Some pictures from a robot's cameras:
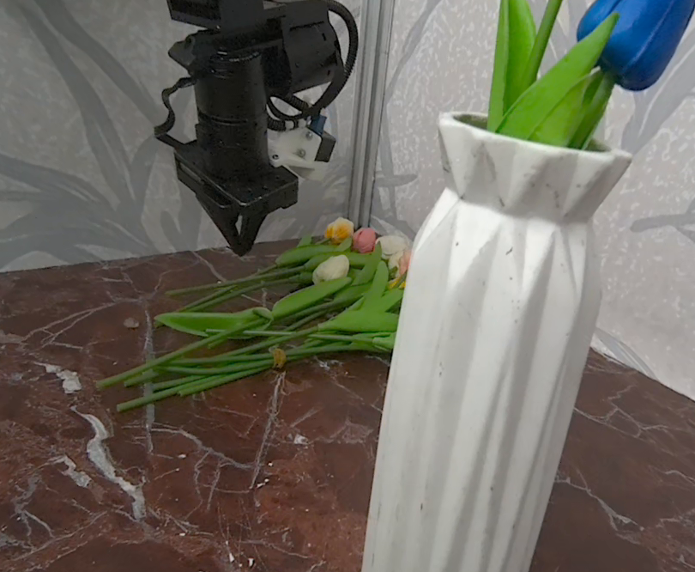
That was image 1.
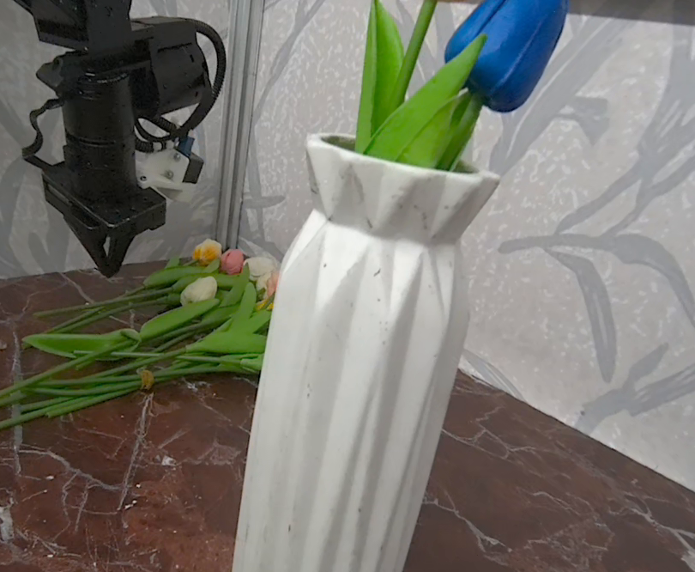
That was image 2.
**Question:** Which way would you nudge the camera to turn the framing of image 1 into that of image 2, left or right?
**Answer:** right

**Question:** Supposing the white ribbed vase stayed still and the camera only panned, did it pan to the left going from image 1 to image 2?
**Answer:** no

